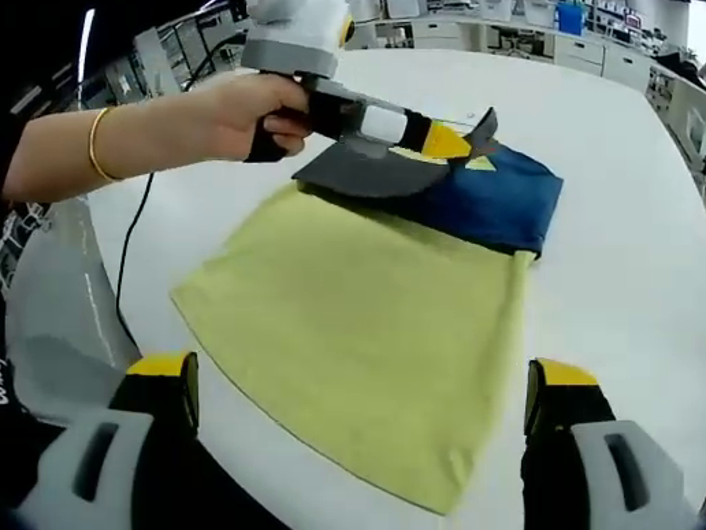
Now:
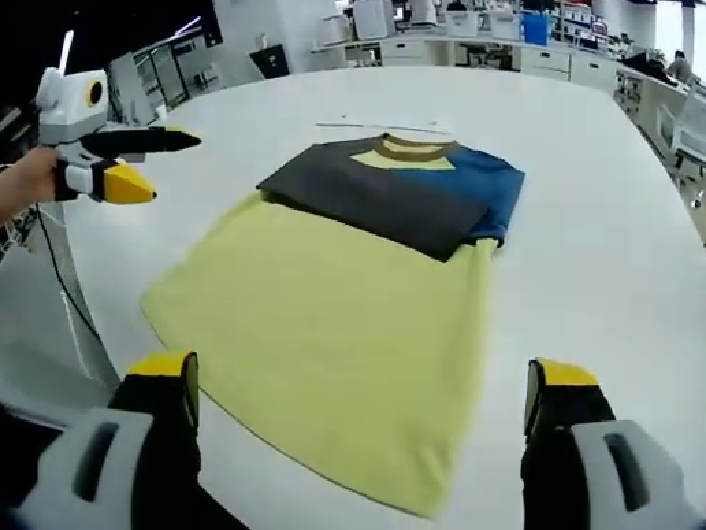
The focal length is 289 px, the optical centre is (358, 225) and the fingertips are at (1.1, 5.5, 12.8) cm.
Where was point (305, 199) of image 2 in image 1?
[342, 192]
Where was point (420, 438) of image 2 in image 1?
[446, 440]
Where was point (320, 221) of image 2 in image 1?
[357, 215]
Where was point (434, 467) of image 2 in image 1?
[457, 467]
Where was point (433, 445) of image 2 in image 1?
[458, 447]
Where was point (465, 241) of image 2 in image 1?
[504, 250]
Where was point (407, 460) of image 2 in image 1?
[429, 460]
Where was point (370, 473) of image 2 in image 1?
[392, 470]
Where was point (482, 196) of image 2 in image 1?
[521, 202]
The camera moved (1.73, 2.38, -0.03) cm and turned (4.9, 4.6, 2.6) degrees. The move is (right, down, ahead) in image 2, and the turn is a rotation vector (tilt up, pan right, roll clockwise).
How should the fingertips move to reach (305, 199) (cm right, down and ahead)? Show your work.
Same point in image 1: (342, 192)
Lens distortion: small
With the camera's turn undone = (342, 192) rotated by (-4.9, -4.6, -2.6) degrees = (318, 218)
Parallax in y = 218 - 199 = 19 px
Pixels from centre = 218 - 225 = -7 px
Depth = (focal length × move down - pixels from centre × move ahead) / parallax = (289 × 2.38 - (-7) × (-0.03)) / 19 = (687.82 - 0.21) / 19 = 687.61 / 19 = 36.2 cm
Right of the camera ≈ -6.7 cm
Down from the camera ≈ -3.4 cm
From the fingertips = (right, down, depth) - fingertips = (-6.7, -3.4, 36.2) - (1.1, 5.5, 12.8) = (-7.8, -8.9, 23.4) cm
Would the fingertips close on that exact spot? no
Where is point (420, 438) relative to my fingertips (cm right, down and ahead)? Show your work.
Same point in image 1: (446, 440)
Lens distortion: too large to triangulate
Depth by eye ≈ 14.7 cm
Right of the camera ≈ 4.1 cm
Down from the camera ≈ 13.8 cm
From the fingertips = (right, down, depth) - fingertips = (4.1, 13.8, 14.7) - (1.1, 5.5, 12.8) = (3.0, 8.3, 1.9) cm
Would the fingertips close on that exact spot? no
